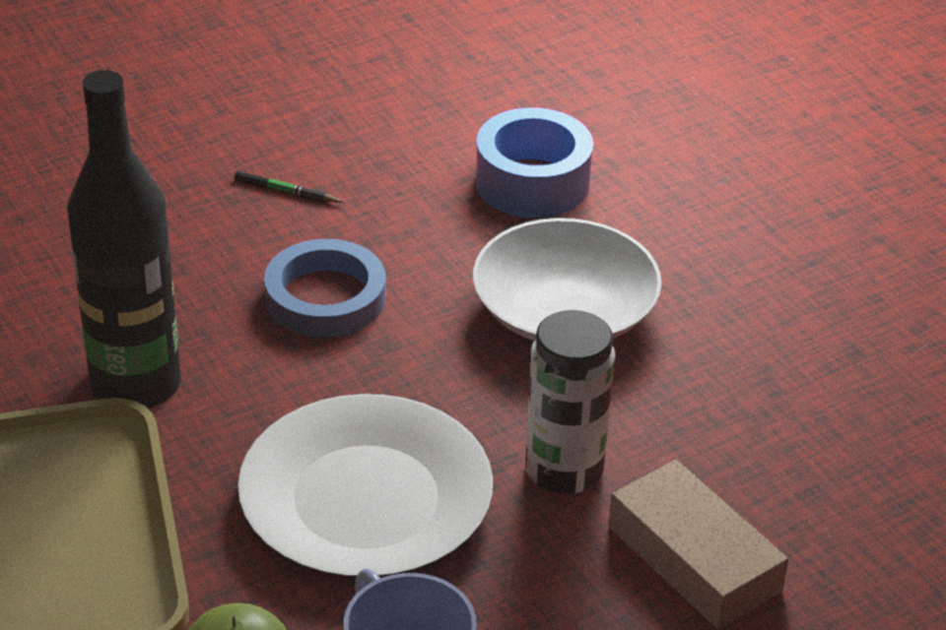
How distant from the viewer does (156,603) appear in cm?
155.2

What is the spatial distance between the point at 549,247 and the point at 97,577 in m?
0.523

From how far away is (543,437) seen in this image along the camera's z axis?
161.6 cm

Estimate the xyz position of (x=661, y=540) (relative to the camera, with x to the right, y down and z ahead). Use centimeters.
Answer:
(14.2, 17.0, 156.8)

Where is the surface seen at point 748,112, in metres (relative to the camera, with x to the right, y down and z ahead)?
(0.272, -0.200, 2.058)

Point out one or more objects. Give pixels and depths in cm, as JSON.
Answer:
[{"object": "pencil", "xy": [285, 187], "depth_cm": 193.5}, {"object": "bowl", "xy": [566, 275], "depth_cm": 185.4}]

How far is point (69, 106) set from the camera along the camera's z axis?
2037 mm

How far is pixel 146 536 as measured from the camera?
5.260 feet

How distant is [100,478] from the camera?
164.9 centimetres

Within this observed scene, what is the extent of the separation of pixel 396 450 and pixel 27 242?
1.408 feet

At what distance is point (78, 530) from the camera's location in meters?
1.607

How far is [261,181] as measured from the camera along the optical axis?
1.941 meters

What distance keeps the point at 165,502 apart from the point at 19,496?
0.119 m

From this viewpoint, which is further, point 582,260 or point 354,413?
point 582,260

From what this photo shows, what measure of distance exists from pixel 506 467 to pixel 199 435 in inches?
9.87

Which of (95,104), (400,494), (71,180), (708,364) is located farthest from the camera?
(71,180)

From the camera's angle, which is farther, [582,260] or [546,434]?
[582,260]

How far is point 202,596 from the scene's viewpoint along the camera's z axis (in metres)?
1.563
